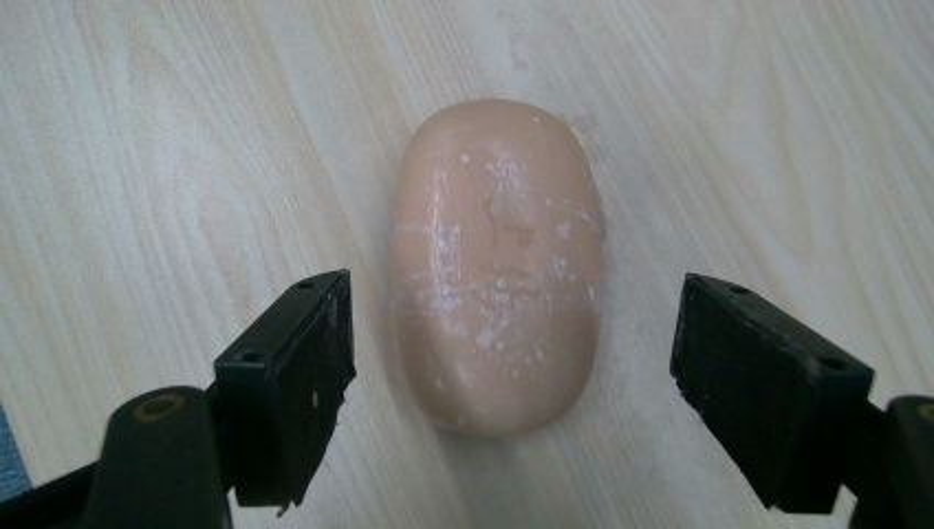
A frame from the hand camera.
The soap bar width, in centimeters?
5.5 cm
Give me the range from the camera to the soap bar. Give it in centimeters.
12.1 cm
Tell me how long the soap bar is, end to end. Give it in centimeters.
9.0 cm
